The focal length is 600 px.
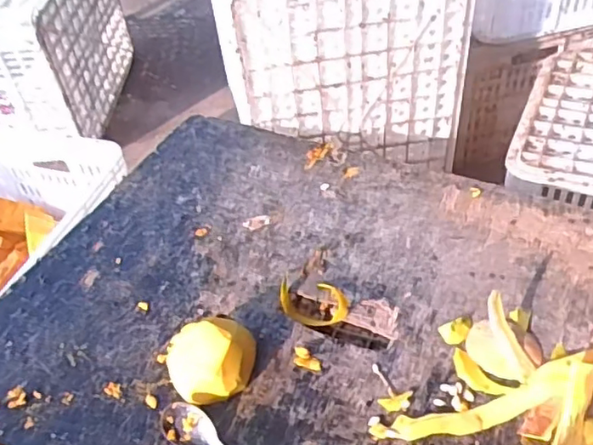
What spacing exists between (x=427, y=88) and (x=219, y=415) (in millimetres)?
615

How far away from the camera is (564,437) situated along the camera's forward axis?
0.519 metres

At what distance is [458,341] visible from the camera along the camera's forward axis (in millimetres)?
611

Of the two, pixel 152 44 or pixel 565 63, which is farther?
pixel 152 44

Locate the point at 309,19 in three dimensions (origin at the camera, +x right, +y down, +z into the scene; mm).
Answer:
(19, -276, 856)

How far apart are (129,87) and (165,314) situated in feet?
3.786

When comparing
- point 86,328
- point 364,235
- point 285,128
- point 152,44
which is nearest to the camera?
point 86,328

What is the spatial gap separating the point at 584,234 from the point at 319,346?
13.55 inches

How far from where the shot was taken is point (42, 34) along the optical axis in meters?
1.258

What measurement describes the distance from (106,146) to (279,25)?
338mm

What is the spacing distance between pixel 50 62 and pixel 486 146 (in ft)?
3.043

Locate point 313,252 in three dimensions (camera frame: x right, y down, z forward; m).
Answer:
(0.021, 0.038, 0.730)

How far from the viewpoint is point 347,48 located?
889 millimetres

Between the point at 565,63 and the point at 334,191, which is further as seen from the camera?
the point at 565,63

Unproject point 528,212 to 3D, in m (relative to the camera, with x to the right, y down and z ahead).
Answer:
(0.285, -0.011, 0.735)

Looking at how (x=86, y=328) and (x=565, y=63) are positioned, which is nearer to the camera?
(x=86, y=328)

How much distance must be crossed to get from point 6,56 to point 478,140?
99.1cm

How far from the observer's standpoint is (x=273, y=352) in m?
0.631

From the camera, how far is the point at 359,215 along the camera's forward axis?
30.17 inches

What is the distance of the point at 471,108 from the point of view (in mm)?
1202

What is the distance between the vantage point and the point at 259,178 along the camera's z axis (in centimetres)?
84.7

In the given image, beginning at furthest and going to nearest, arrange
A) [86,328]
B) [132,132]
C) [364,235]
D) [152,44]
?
[152,44] → [132,132] → [364,235] → [86,328]

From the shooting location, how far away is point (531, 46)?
43.63 inches
